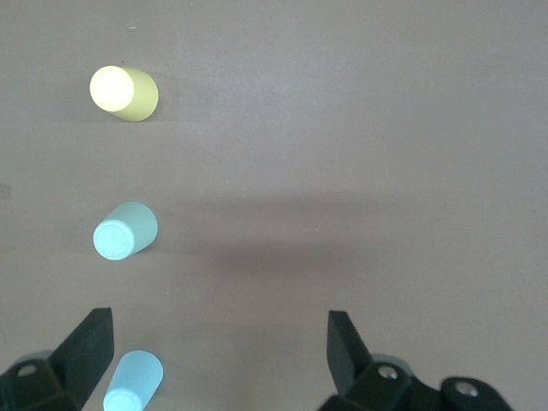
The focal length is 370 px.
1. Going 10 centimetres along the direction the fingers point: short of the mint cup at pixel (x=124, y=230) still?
yes
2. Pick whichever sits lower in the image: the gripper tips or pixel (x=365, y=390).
pixel (x=365, y=390)
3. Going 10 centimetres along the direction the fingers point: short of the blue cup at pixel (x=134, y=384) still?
yes
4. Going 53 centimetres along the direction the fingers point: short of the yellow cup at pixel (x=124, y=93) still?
no
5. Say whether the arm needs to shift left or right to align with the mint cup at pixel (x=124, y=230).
left
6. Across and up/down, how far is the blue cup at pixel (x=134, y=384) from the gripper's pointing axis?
left by 15 centimetres; down by 25 centimetres
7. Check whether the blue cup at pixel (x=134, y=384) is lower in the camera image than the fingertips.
yes
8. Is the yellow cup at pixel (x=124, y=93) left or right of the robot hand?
left
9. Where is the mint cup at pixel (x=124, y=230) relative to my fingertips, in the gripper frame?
left by 15 centimetres; down by 4 centimetres; forward by 32 centimetres
